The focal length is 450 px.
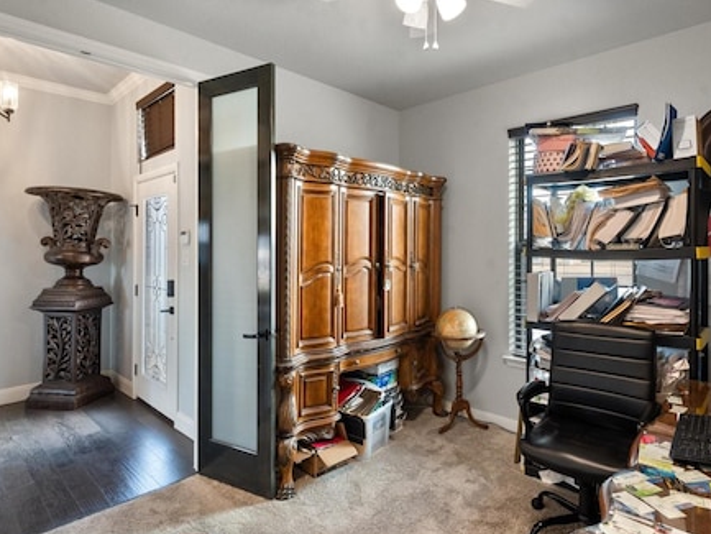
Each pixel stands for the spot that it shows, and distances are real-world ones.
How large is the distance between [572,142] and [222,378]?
2.57 m

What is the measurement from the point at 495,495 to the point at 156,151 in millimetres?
3711

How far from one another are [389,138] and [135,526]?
3385 millimetres

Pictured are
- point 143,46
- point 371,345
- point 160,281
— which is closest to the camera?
point 143,46

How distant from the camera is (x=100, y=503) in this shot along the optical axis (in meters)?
2.69

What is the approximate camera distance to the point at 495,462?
2.97 meters

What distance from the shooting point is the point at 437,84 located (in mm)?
3480

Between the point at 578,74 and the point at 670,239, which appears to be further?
the point at 578,74

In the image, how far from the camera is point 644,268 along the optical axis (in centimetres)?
268

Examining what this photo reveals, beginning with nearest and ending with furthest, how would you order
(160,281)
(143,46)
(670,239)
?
(670,239)
(143,46)
(160,281)

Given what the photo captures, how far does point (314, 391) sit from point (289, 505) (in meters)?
0.63

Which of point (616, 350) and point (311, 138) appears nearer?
point (616, 350)

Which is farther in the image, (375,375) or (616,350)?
(375,375)

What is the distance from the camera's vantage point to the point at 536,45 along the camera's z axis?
107 inches

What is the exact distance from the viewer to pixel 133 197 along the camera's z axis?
14.5 ft

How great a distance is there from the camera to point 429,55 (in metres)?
2.92

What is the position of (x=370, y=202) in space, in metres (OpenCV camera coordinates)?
(0.12, -0.48, 3.29)

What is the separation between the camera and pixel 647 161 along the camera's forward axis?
2.18 meters

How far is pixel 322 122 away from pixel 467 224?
4.80ft

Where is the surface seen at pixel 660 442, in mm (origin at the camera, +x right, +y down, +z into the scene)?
(1051, 600, 1479)

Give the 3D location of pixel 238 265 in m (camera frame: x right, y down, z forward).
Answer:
(-0.70, -0.02, 2.79)

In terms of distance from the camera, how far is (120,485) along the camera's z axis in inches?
114

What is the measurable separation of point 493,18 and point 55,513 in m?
3.64
